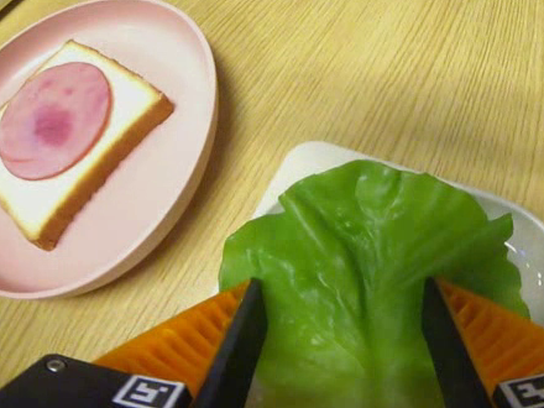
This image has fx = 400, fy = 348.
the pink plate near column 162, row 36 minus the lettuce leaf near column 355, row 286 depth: 8 cm
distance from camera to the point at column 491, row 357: 9 cm
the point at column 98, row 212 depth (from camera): 20 cm
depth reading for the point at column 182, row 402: 8 cm
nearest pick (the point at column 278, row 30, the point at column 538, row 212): the point at column 538, row 212
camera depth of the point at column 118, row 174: 20 cm
